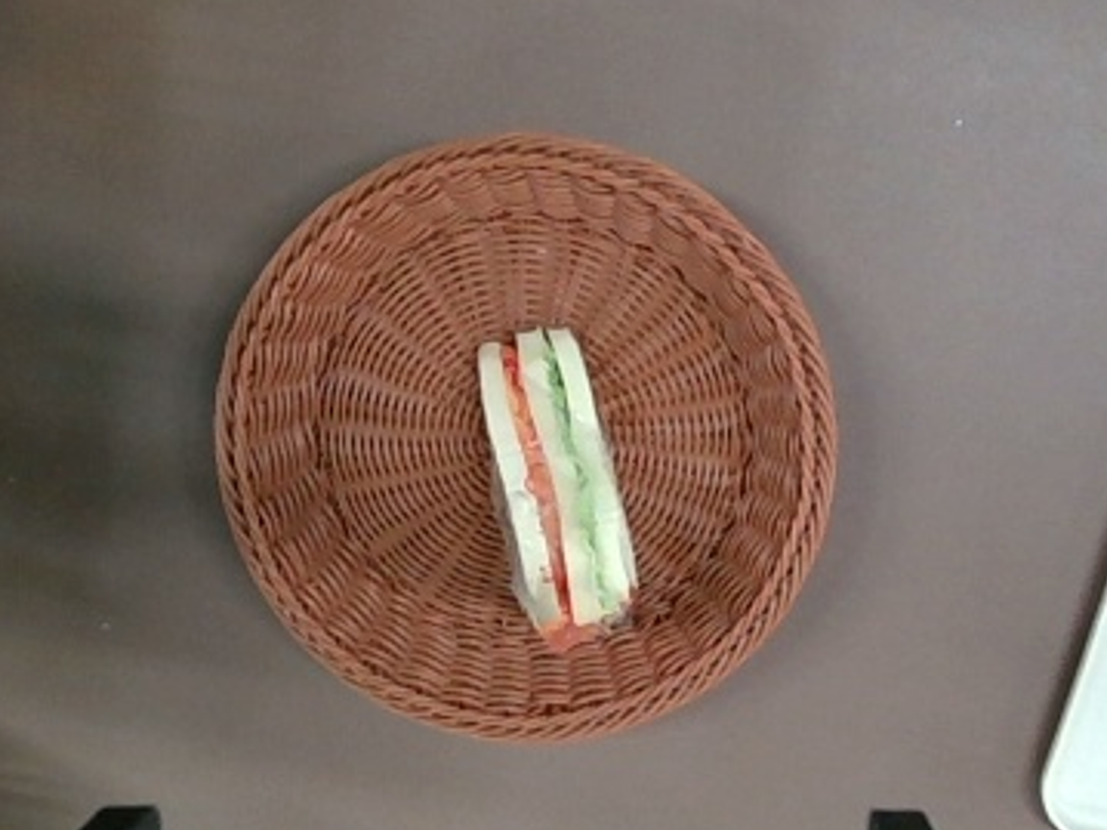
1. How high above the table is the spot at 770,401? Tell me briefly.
It's 1.2 in up.
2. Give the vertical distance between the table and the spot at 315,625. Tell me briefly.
It's 2.1 in up.
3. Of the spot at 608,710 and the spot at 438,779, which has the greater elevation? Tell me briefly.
The spot at 608,710 is higher.
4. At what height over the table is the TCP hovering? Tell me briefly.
I'd estimate 18.0 in.
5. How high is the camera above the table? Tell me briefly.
It's 23.8 in up.
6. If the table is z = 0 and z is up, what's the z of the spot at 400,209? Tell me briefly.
It's 1.5 in up.
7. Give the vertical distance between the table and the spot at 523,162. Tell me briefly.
Its height is 2.1 in.
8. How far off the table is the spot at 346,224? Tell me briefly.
It's 1.9 in up.
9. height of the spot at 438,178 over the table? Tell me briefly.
Its height is 1.8 in.
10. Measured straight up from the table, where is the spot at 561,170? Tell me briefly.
Its height is 2.0 in.
